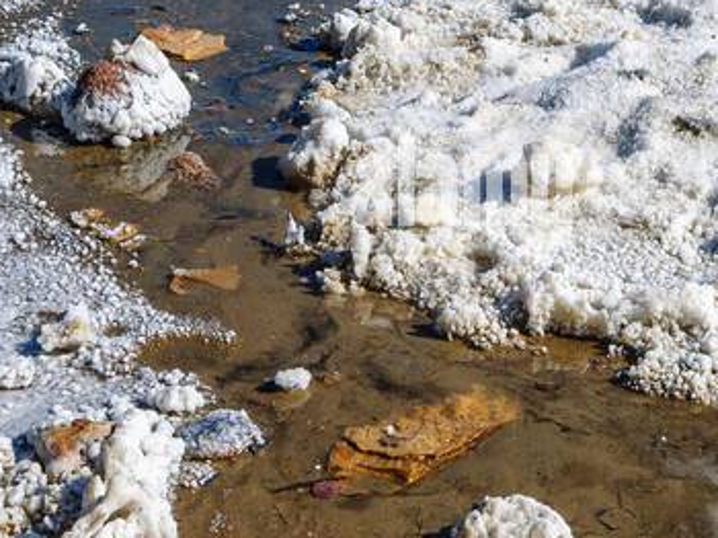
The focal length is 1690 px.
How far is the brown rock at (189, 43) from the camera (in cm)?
746.5
